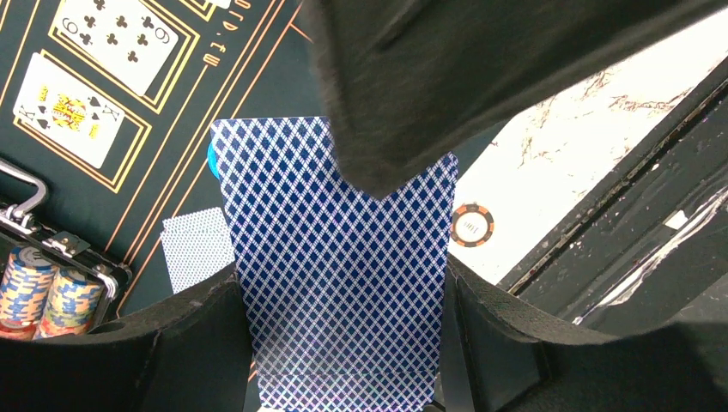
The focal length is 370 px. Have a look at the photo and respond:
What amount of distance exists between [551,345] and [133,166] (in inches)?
15.04

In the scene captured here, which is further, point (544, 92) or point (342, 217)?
point (342, 217)

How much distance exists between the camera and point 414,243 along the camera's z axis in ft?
0.35

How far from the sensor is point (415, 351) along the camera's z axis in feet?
0.41

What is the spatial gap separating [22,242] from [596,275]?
524mm

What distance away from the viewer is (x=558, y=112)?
302mm

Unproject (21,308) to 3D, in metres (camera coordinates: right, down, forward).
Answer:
(-0.327, 0.093, 0.347)

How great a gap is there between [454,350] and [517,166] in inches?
9.70

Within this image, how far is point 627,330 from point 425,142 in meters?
0.40

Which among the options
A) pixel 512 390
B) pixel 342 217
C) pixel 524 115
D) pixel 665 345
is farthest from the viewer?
pixel 524 115

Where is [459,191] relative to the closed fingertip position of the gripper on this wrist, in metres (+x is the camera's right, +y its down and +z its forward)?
(0.088, -0.035, 0.179)

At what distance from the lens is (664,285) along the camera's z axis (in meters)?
0.34

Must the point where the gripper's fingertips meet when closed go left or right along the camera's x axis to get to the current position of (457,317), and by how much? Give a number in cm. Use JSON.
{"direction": "right", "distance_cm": 3.3}

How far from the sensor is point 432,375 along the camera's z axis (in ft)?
0.42

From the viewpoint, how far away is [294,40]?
0.30m

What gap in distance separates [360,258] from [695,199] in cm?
35.2

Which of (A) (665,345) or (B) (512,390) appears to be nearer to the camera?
(A) (665,345)

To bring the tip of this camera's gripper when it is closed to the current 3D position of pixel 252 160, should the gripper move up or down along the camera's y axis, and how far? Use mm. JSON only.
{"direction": "up", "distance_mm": 32}

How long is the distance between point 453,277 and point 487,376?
0.03m

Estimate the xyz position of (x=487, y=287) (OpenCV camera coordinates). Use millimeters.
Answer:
(33, 21, 102)

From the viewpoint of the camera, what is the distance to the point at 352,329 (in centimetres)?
12.0

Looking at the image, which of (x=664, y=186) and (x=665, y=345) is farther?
(x=664, y=186)

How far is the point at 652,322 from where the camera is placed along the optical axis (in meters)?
0.35

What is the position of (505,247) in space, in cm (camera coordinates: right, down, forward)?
(12.7, 3.5, 34.2)

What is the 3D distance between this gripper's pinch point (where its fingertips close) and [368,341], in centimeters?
3.7

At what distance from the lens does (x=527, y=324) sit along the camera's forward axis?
2.97 inches

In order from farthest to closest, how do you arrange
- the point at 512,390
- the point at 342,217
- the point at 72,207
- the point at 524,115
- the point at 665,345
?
the point at 72,207 → the point at 524,115 → the point at 342,217 → the point at 512,390 → the point at 665,345
